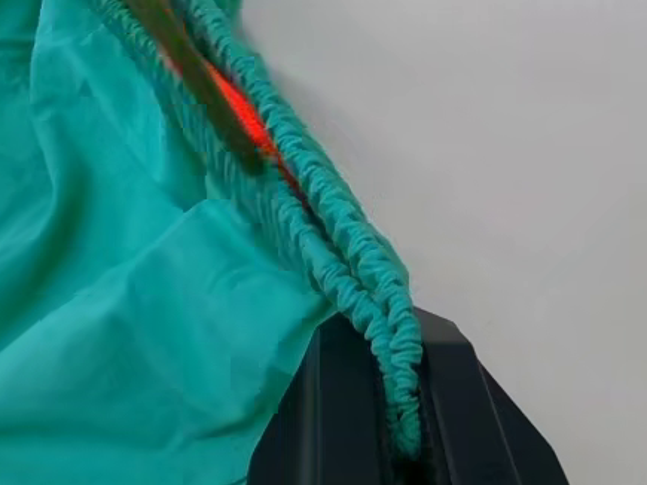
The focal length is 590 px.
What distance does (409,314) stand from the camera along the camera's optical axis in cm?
7.5

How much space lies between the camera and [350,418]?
62 millimetres

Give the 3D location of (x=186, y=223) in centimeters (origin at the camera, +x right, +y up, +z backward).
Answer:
(-2.8, 0.4, -12.2)

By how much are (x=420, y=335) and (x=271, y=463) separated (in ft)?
0.082

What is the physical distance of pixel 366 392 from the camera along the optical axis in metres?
0.066

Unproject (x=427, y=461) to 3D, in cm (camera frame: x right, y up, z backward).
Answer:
(1.1, -2.4, -6.2)

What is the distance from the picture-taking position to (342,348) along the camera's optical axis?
7.1cm

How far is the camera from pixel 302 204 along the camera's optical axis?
9.3cm

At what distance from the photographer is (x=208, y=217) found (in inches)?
4.68

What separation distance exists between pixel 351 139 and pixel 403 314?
170mm

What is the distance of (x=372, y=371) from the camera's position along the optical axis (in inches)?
2.72

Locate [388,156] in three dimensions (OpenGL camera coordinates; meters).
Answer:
(0.026, 0.034, -0.236)

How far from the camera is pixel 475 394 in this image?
67 mm

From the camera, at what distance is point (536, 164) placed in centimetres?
24.3

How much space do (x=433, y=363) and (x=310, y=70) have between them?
20.4 centimetres

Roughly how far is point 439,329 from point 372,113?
0.595ft
